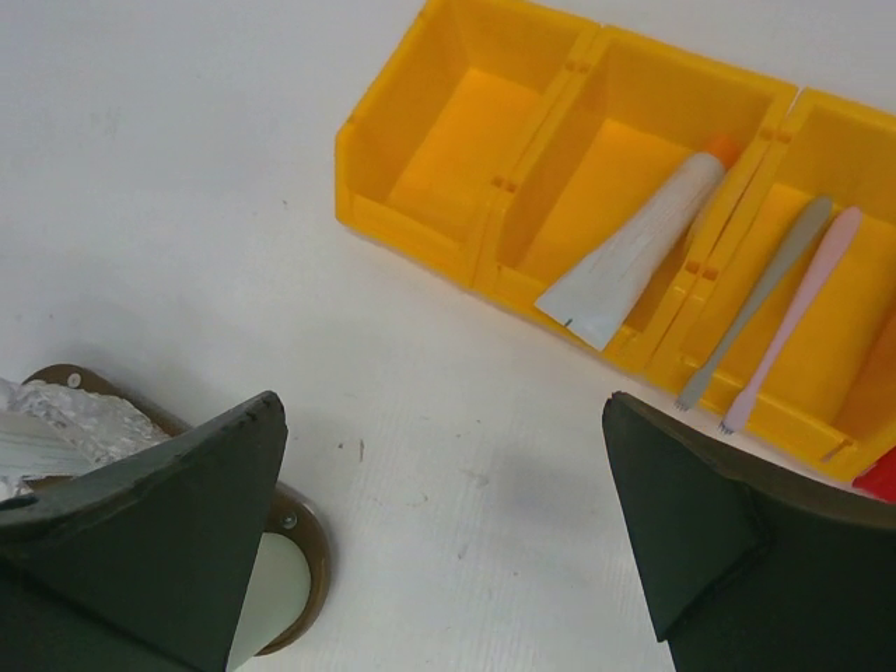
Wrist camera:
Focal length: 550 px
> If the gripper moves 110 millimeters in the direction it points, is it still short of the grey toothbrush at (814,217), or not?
Yep.
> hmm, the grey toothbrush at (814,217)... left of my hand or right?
Right, that's it.
